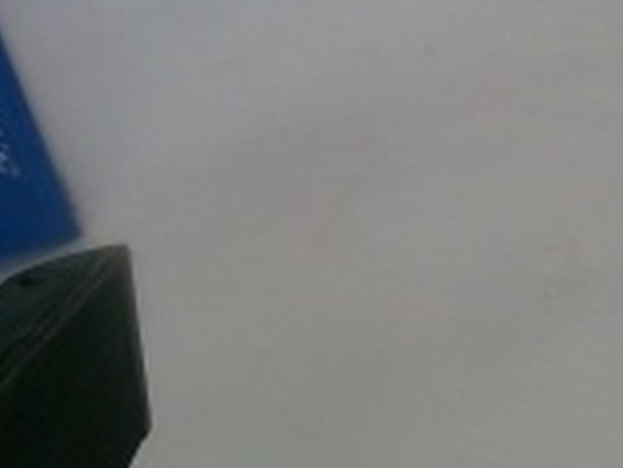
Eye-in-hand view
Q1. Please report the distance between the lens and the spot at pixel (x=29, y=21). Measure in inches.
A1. 9.7in

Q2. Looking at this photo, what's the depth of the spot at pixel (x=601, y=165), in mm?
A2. 229mm

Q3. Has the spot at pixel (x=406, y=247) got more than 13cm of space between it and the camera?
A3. yep

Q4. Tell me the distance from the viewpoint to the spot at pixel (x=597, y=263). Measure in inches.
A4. 9.2in

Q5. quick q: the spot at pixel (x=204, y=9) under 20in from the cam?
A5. yep

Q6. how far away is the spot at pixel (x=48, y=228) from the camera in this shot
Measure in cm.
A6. 23.4cm

